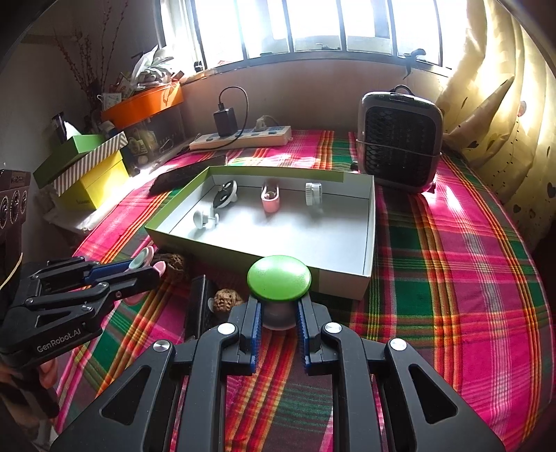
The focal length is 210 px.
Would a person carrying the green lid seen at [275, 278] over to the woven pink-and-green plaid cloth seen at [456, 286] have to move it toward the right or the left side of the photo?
right
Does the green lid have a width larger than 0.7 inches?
yep
